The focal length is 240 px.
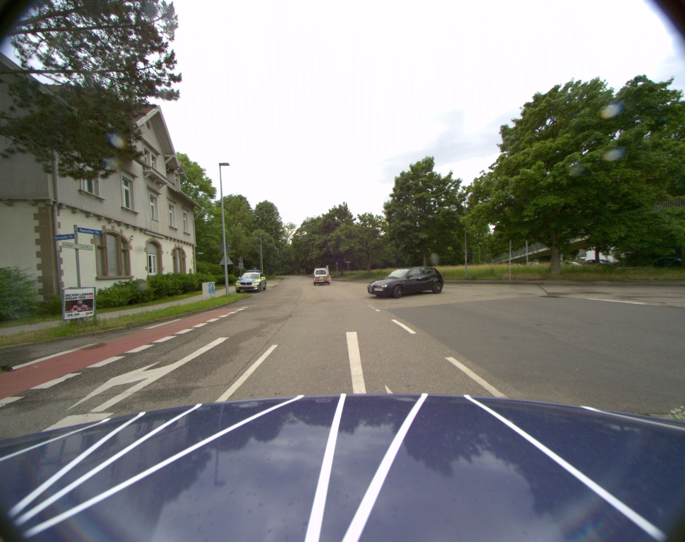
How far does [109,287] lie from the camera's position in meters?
13.3

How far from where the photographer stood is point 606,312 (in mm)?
7185

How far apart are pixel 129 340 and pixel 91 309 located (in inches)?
82.1

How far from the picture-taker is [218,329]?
725 cm

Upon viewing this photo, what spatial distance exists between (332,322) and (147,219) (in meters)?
17.5

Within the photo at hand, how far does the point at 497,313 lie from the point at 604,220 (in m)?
15.2

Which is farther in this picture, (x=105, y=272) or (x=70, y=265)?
(x=105, y=272)

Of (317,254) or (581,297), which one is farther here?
(317,254)

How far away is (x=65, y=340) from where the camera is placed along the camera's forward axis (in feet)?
21.1

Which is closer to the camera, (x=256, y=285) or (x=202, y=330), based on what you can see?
(x=202, y=330)

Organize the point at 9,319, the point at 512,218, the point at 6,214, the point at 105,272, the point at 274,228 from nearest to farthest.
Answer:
the point at 9,319 → the point at 6,214 → the point at 105,272 → the point at 512,218 → the point at 274,228

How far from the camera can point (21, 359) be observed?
532 centimetres

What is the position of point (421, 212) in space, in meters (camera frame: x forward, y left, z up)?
(22.50, -7.24, 5.71)

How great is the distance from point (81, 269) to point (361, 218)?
87.4 feet

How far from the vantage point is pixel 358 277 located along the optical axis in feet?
119

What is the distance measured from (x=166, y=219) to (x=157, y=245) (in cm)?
269

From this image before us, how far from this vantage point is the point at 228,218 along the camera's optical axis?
140 ft

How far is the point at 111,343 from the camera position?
6.25 m

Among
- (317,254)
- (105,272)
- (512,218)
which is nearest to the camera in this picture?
(105,272)

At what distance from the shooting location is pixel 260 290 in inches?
773

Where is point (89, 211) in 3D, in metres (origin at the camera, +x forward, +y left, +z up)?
(12.02, 12.71, 3.11)

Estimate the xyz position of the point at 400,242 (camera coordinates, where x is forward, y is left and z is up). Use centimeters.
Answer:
(2407, -568, 317)

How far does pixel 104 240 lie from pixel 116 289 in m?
2.91
